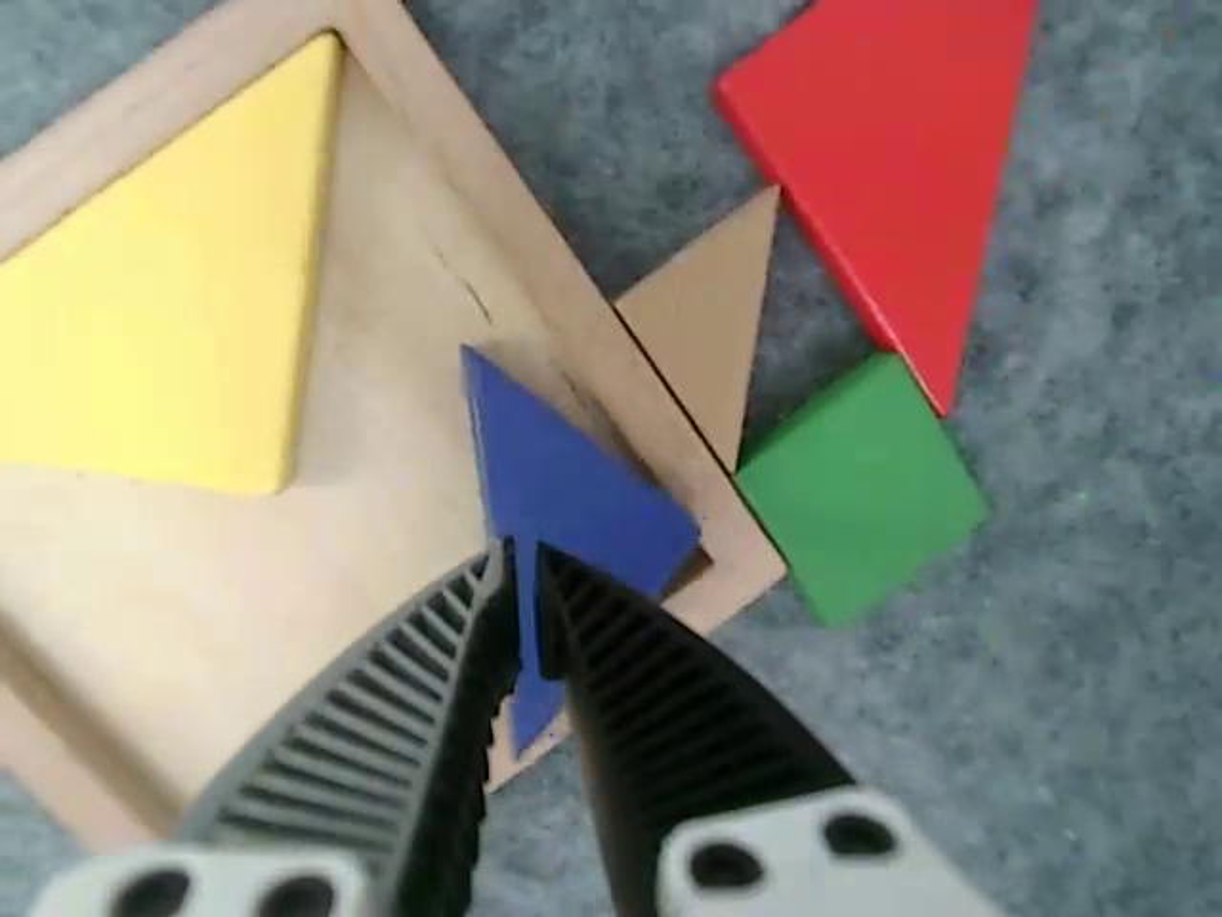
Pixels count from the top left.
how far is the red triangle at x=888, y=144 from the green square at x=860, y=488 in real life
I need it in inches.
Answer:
2.3 inches
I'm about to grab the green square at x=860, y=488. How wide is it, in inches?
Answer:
1.4 inches
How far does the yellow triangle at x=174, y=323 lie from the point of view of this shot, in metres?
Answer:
0.133 metres
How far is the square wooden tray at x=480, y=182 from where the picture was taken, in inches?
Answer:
5.7 inches
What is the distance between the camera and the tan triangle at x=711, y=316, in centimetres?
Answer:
15.0 centimetres
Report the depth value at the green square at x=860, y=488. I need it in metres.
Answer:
0.155 metres
